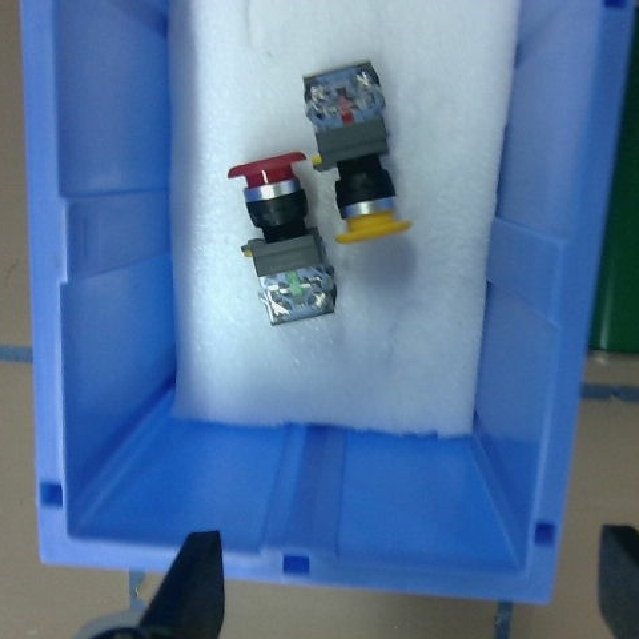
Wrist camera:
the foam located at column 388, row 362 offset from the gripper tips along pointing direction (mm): 172
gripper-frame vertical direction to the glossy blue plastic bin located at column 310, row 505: down
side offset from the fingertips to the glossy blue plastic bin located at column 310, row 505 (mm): 34 to the left
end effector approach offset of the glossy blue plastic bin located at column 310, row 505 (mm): 111
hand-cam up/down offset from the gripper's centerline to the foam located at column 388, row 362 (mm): 16 up
